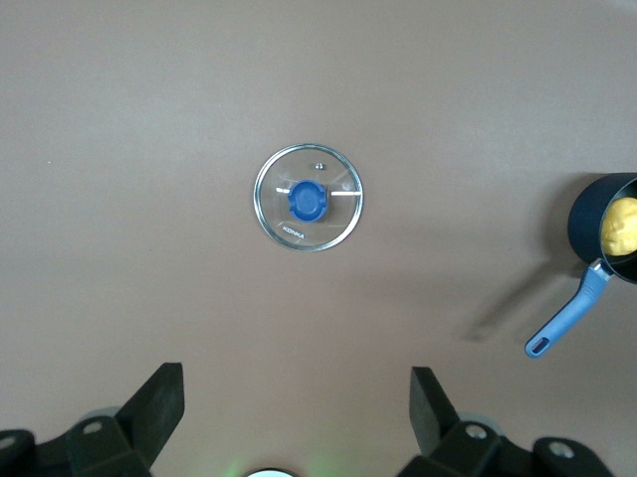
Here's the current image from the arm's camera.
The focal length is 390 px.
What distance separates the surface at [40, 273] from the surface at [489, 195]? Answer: roughly 75.5 centimeters
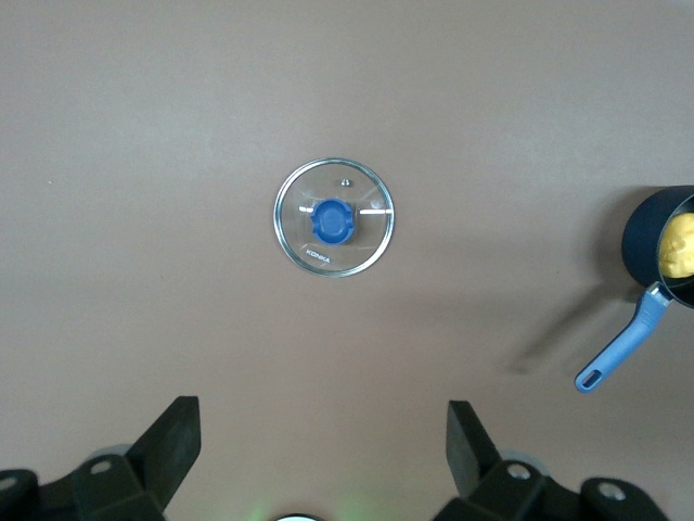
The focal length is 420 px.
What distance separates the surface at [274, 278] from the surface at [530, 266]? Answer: roughly 38.5 centimeters
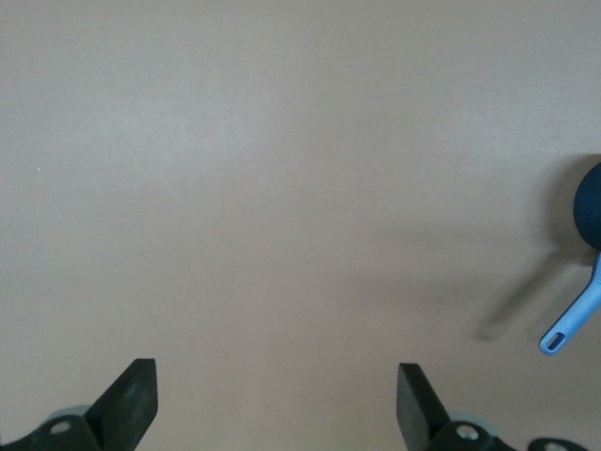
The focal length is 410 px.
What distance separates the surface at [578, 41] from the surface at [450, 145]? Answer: roughly 23.8 centimeters
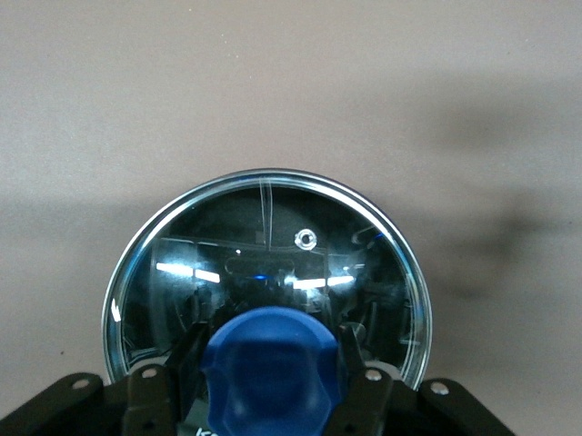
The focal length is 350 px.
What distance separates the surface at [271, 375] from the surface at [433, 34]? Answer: roughly 25.8 centimeters
